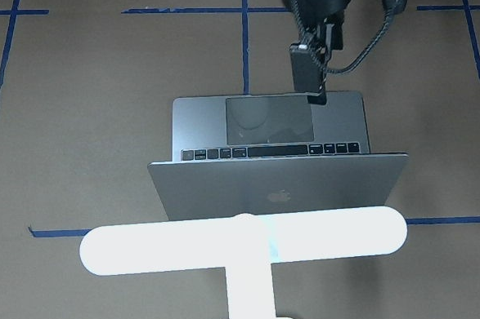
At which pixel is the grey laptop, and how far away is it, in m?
(244, 152), 0.875 m
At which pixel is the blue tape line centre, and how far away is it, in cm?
(245, 45), 96.5 cm
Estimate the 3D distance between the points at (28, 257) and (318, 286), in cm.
41.7
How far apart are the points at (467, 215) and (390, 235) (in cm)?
42.0
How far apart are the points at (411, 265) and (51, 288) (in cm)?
51.0
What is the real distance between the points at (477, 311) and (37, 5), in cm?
87.1
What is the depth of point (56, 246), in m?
0.808
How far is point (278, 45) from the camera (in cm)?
97.0
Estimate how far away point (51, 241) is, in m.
0.813
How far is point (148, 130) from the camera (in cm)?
89.3
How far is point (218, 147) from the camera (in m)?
0.872
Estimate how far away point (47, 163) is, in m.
0.863
